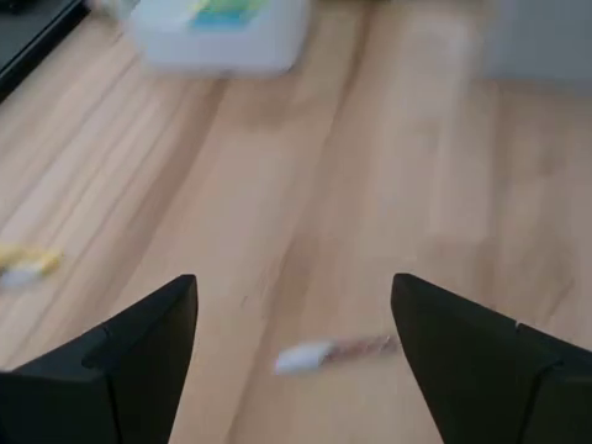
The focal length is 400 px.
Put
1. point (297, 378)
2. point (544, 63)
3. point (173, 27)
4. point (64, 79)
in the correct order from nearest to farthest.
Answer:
point (297, 378) < point (544, 63) < point (173, 27) < point (64, 79)

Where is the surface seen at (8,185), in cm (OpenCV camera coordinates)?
(-28.1, -3.6, 36.5)

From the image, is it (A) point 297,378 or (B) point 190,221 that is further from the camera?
(B) point 190,221

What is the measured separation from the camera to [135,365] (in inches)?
2.53

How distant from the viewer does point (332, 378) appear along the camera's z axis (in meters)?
0.249

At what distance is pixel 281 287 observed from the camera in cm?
28.6

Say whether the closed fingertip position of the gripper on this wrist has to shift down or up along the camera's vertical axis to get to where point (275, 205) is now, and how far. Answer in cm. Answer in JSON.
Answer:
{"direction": "up", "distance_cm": 3.4}

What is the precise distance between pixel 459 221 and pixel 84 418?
300mm

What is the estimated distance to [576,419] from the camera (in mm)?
55

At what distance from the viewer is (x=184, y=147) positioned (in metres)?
0.376

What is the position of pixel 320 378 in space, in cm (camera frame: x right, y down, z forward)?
(1.4, 9.7, 24.9)

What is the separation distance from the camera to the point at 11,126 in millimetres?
418

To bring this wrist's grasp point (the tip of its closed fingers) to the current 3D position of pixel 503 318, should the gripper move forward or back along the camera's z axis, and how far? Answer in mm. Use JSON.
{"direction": "back", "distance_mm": 29}

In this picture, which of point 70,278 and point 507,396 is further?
point 70,278

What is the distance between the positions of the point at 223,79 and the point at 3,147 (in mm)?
247

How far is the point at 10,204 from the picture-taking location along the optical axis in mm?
351

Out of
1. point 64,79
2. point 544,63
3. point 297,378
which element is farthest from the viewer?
point 64,79

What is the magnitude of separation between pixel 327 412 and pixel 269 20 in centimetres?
32.8

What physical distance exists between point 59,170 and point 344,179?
0.272 metres

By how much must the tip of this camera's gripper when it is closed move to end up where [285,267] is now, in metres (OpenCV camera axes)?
(-0.009, 0.013, 0.185)

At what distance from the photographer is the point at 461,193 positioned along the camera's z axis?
324 mm

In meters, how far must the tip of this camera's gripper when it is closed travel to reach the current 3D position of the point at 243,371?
0.166

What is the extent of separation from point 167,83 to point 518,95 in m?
0.353

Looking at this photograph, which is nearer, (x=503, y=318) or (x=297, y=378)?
(x=503, y=318)

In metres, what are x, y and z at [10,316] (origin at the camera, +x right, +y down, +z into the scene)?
(-0.218, 0.072, 0.285)

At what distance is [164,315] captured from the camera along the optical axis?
7.8cm

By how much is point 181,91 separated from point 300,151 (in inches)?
6.38
